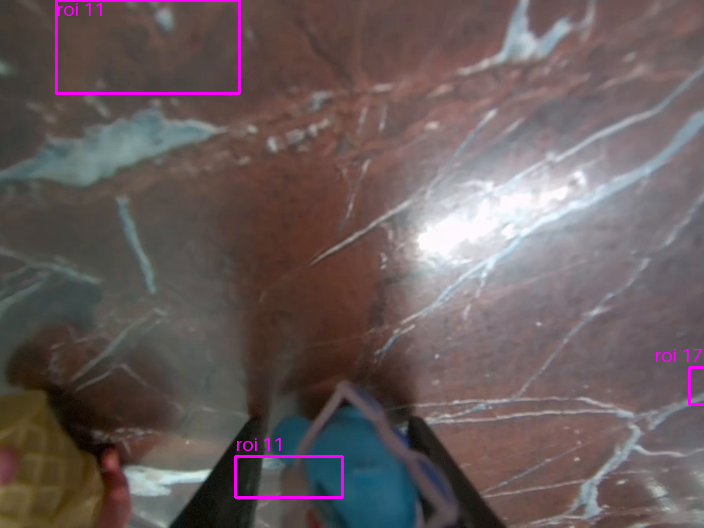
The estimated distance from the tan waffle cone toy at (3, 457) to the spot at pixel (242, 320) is 60 mm.
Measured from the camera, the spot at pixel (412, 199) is 62 mm away.
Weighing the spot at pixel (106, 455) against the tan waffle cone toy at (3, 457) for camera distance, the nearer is the tan waffle cone toy at (3, 457).
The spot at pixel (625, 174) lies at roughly 64 mm from the camera.
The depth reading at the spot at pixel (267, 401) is 88 mm.
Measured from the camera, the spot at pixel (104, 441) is 91 mm away.
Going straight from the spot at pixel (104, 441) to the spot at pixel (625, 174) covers 156 mm.
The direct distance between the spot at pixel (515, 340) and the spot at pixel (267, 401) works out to 74 mm.
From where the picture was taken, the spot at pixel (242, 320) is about 72 mm away.
